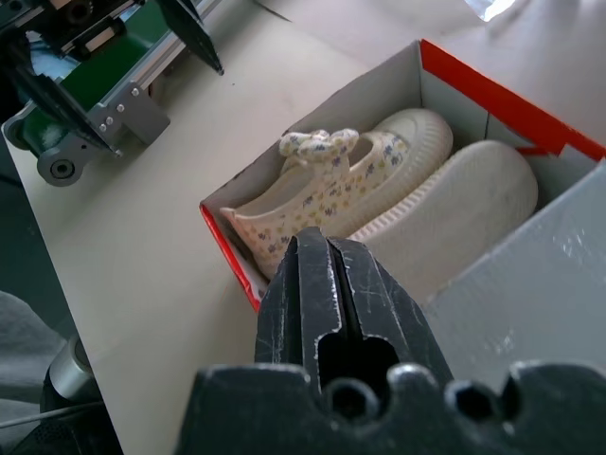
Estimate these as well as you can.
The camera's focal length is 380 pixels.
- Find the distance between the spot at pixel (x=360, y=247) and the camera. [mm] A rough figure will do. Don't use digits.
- Seventy-nine millimetres
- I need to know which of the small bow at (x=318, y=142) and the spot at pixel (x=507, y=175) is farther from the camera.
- The small bow at (x=318, y=142)
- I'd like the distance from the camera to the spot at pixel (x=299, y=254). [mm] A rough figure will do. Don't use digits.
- Seventy-six millimetres
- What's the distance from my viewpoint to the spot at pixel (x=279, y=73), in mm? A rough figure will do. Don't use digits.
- Three hundred ninety-eight millimetres
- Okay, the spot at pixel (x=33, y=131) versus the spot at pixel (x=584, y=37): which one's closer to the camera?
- The spot at pixel (x=584, y=37)
